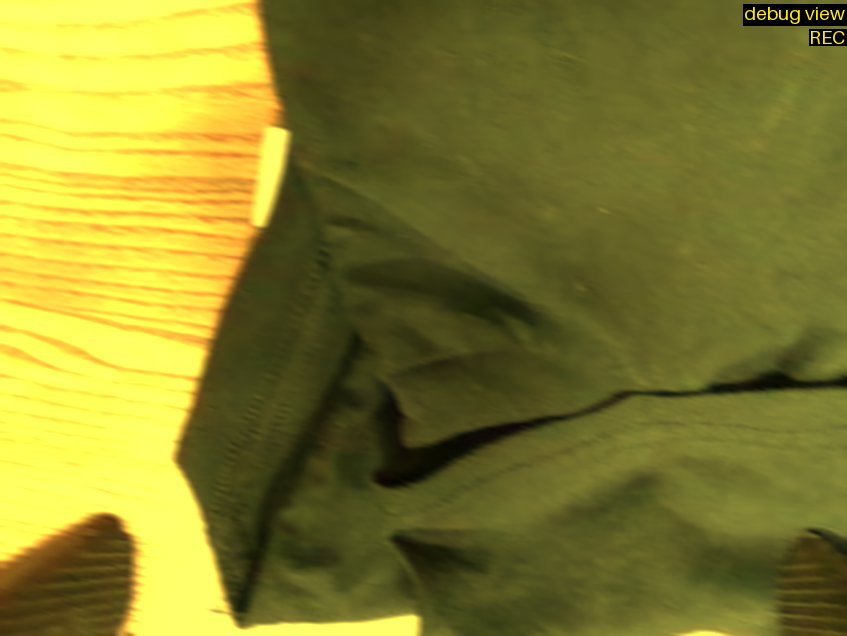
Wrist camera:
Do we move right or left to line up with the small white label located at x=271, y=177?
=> left
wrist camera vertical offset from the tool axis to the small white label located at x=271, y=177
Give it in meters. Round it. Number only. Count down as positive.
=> -0.02
